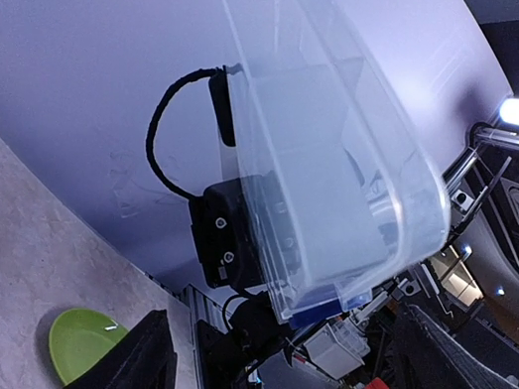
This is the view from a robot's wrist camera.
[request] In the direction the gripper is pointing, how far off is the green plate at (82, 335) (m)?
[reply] About 0.129 meters
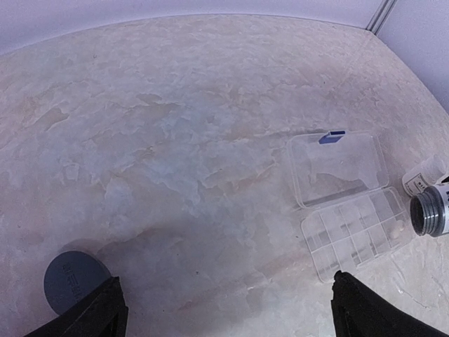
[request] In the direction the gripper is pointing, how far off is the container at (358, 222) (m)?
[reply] About 0.113 meters
